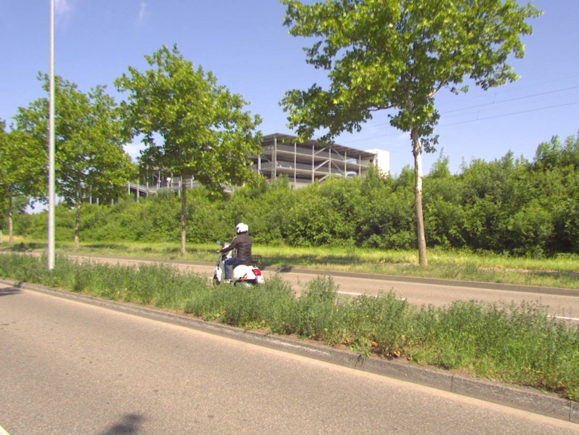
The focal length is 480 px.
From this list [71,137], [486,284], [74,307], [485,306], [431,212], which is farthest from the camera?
[71,137]

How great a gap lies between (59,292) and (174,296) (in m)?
4.11

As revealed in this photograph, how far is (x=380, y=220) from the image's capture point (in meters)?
29.9

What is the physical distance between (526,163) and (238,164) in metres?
17.9

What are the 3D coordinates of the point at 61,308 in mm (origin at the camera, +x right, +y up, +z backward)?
(-4426, -1726, -9757)

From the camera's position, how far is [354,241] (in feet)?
106

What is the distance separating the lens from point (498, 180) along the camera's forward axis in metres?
27.4

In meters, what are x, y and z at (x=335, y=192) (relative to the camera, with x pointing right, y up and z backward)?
(3.88, 2.02, -39.62)

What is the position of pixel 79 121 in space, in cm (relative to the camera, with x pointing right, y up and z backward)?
(-1443, 648, -3464)

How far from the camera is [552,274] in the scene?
1395 centimetres

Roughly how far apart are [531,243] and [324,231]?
15027 millimetres

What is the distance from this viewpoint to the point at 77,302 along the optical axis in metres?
10.4

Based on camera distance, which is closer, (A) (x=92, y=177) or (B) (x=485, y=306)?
(B) (x=485, y=306)

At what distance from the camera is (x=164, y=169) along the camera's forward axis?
29.3 metres

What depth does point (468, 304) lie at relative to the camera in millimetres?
9455

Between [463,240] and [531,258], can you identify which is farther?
[463,240]

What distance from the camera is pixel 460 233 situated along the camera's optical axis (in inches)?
996

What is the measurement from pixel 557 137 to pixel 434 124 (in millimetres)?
14508

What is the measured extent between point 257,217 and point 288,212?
419 centimetres

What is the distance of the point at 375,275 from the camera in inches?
580

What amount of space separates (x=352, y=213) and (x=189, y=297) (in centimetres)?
2560

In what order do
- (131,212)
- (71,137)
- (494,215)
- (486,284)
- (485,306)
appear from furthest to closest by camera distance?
(131,212) → (71,137) → (494,215) → (486,284) → (485,306)

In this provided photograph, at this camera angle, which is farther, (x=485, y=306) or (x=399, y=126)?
(x=399, y=126)
